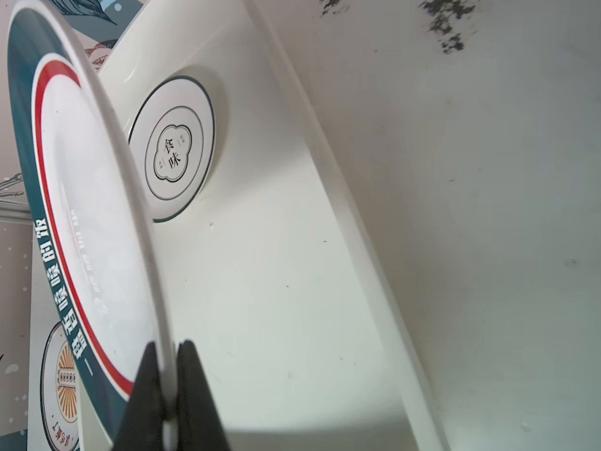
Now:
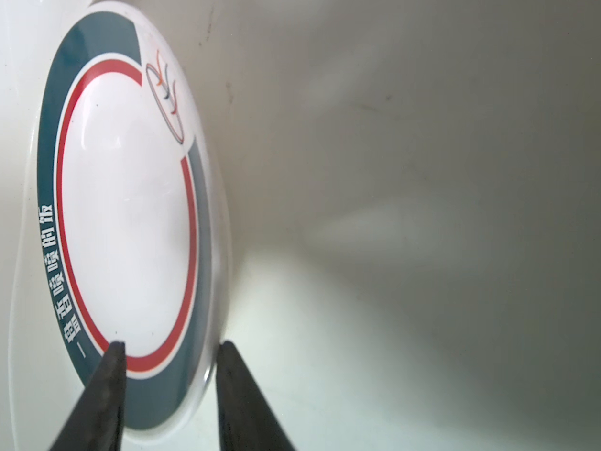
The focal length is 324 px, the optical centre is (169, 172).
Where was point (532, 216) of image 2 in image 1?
[276, 103]
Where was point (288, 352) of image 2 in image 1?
[232, 165]
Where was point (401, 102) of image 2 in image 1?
[256, 86]
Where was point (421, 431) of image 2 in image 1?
[261, 164]
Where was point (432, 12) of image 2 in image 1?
[261, 66]
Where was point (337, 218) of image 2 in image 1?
[244, 119]
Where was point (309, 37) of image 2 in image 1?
[238, 74]
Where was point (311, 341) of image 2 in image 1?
[238, 158]
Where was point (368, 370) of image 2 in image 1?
[251, 157]
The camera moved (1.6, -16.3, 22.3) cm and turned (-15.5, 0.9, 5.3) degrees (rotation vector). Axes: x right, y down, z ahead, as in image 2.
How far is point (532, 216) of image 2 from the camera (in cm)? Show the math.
Match in image 1: (276, 103)
Lens distortion: small
Corrected for the turn = (276, 103) rotated by (15.5, -0.9, -5.3) degrees = (270, -7)
Disparity in x = 270 - 532 = -262 px
Pixels from centre = 270 - 169 = 101 px
Depth = (focal length * move right - pixels from centre * move ahead) / disparity = (324 * 1.6 - 101 * 22.3) / (-262) = (518.4 - 2252.3) / (-262) = -1733.9 / (-262) = 6.6 cm
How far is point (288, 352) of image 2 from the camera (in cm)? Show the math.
Match in image 1: (232, 165)
Lens distortion: small, but non-square pixels can throw off triangulation
Estimated depth ~ 11.0 cm
